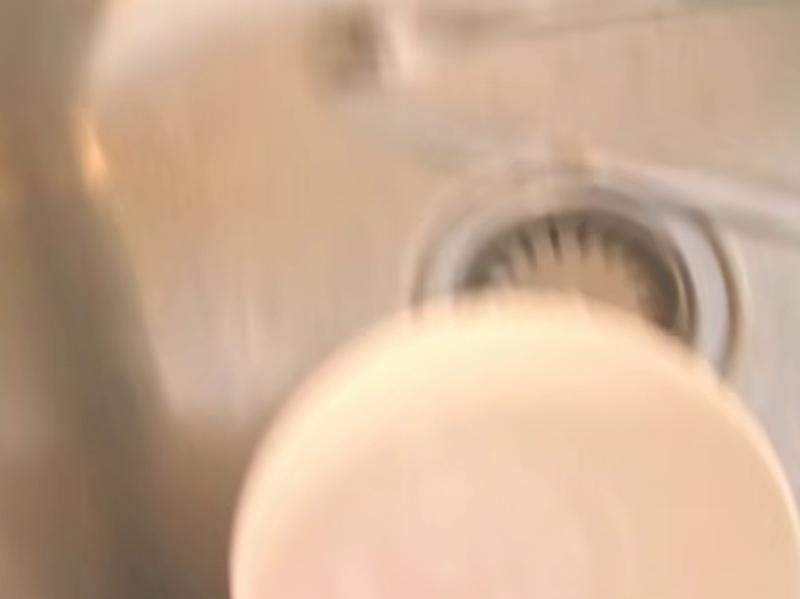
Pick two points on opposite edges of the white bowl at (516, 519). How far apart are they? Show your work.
True span ≈ 15.3 cm
Edges: (239, 515), (795, 515)
Apparent span = 795 − 239 = 556 px
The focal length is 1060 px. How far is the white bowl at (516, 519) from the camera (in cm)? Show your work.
Distance = focal length × true span / apparent span = 1060 × 15.3 / 556 = 29.2 cm
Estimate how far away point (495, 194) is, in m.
0.399
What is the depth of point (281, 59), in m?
0.401
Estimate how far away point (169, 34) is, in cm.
40.0
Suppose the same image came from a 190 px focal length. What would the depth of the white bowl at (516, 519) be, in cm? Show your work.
Distance = focal length × true span / apparent span = 190 × 15.3 / 556 = 5.2 cm
